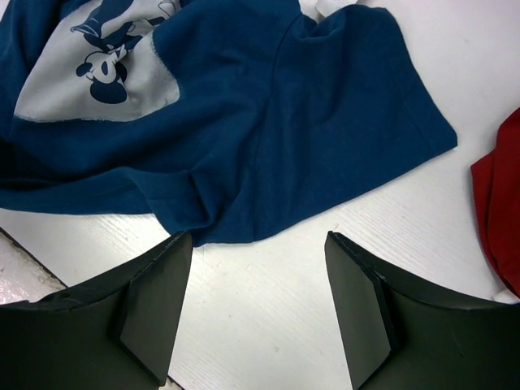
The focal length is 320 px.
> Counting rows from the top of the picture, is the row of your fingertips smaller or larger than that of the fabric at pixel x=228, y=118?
larger
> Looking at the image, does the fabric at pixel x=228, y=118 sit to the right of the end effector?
no
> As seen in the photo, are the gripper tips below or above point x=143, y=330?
above
